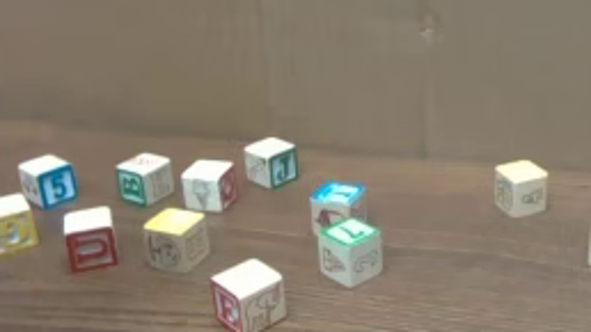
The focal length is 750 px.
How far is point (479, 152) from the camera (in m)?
0.634
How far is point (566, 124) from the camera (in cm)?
60.2
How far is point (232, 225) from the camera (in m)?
0.543
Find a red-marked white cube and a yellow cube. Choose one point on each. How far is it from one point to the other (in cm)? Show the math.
Red-marked white cube: at (90, 220), depth ≈ 49.1 cm
Yellow cube: at (175, 239), depth ≈ 47.8 cm
Offset across the image ≈ 6.1 cm
Depth offset = 49.1 − 47.8 = 1.3 cm
Straight-line distance = √(offset across the image² + depth offset²) = √(6.1² + 1.3²) = 6.2 cm
